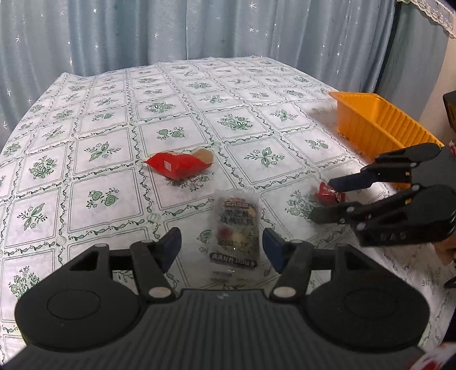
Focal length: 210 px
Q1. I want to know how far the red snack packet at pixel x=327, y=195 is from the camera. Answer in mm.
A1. 203 mm

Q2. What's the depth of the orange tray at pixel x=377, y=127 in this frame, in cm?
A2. 24.2 cm

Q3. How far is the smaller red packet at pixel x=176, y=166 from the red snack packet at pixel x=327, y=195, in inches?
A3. 6.2 in

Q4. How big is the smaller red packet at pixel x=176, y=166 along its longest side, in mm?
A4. 66 mm

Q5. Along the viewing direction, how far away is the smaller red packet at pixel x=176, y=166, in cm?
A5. 20.8 cm

